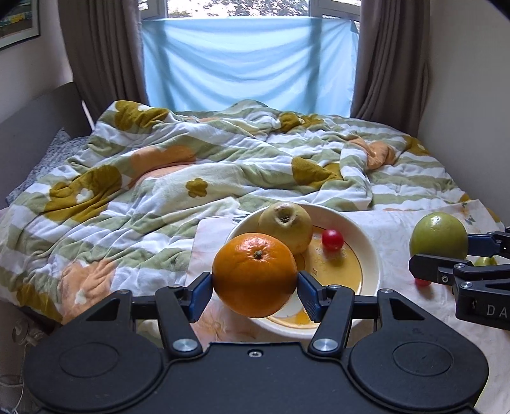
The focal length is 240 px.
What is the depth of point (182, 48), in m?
1.078
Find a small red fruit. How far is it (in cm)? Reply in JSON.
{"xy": [331, 238], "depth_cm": 30.3}
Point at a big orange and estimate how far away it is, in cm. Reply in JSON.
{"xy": [254, 269], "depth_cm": 13.1}
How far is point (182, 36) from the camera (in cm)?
102.3
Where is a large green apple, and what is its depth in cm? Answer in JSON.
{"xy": [438, 235], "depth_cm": 13.5}
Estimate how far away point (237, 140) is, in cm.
85.8
